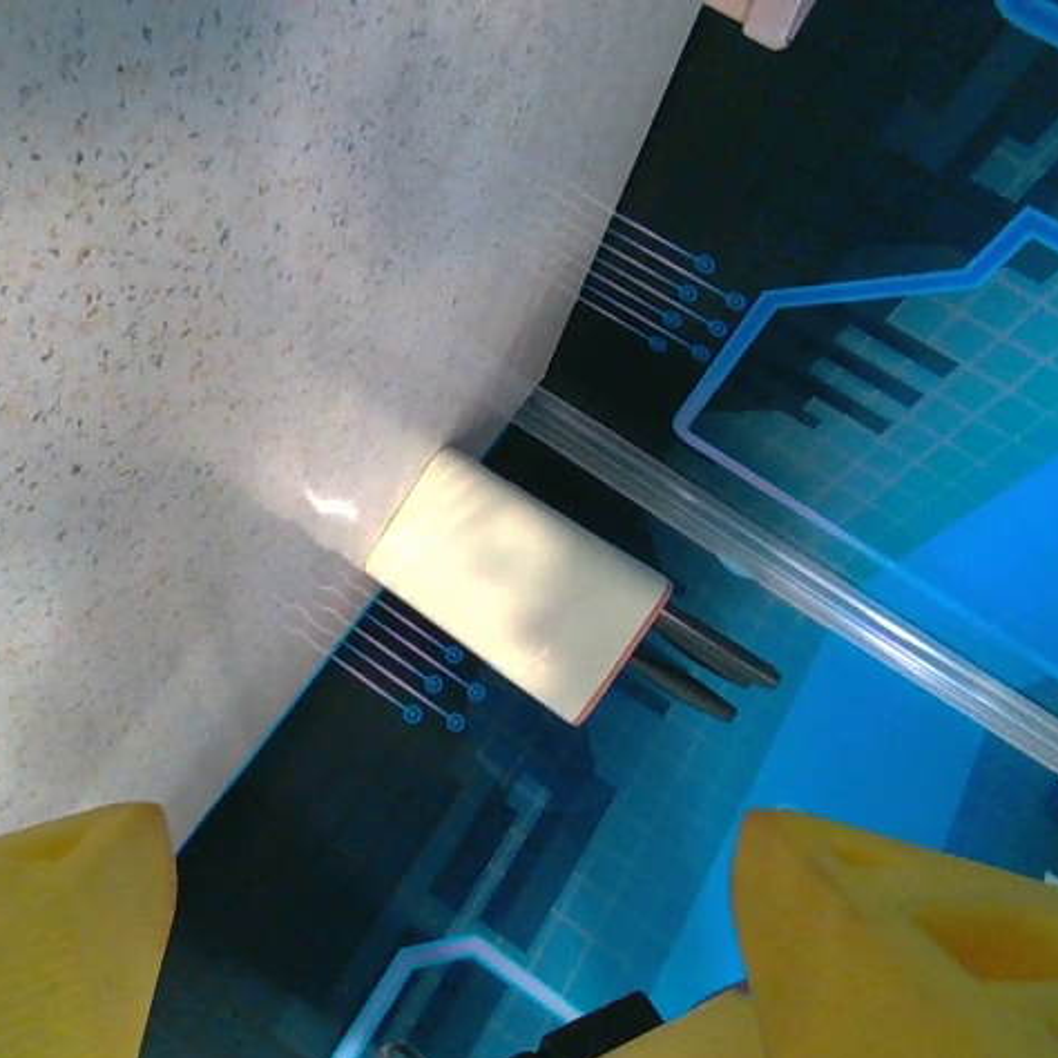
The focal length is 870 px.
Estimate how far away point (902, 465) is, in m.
0.77
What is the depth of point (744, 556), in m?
0.94
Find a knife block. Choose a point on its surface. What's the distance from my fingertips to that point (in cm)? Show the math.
Where the fingertips would meet: at (449, 853), depth: about 9.3 cm
Knife block: at (516, 585), depth: about 64.7 cm
Ahead = object depth - fingertip depth = 64.7 - 9.3 = 55.4 cm
Right of the fingertips: about 5.8 cm
Down from the fingertips: about 0.4 cm
Total distance = sqrt(ahead^2 + right^2 + down^2) = sqrt(55.4^2 + 5.8^2 + 0.4^2) = 55.7 cm
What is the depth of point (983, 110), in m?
0.53
